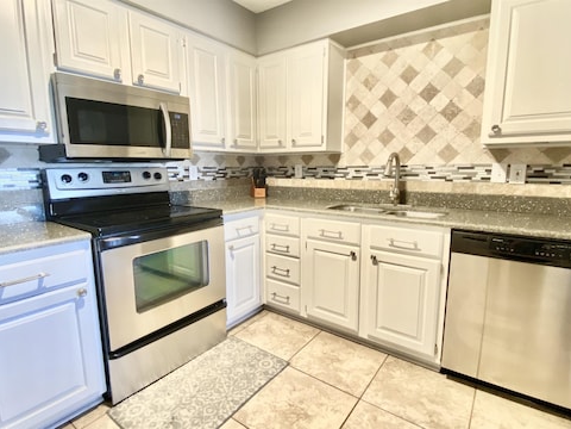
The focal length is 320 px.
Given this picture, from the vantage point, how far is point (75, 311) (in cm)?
144

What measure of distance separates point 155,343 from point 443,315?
1.60 metres

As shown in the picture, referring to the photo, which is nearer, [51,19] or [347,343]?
[51,19]

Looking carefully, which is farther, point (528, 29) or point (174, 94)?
point (174, 94)

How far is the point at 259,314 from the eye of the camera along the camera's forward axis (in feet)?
8.42

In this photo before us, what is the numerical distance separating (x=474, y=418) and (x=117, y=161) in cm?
244

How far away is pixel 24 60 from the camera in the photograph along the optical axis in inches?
58.9

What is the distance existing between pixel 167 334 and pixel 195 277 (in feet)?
1.20

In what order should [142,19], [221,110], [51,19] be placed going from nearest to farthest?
[51,19] < [142,19] < [221,110]

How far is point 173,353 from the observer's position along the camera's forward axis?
183 centimetres

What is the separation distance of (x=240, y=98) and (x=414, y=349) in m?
2.23

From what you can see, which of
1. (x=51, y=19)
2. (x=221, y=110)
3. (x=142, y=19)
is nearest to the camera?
(x=51, y=19)

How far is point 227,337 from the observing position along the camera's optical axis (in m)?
2.20

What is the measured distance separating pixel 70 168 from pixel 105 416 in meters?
1.34

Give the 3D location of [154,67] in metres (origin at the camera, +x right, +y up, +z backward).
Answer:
(-0.83, 0.93, -1.99)

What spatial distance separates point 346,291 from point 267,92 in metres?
1.76

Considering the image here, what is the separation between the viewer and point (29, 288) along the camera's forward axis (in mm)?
1288

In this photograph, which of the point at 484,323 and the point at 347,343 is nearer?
the point at 484,323

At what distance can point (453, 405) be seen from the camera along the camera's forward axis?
159cm

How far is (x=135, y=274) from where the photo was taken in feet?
5.33

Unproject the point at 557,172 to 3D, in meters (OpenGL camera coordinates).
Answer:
(1.60, 0.25, -1.87)

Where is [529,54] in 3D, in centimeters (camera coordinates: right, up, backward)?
(125, 82, -162)

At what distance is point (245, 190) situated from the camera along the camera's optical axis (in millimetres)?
3073
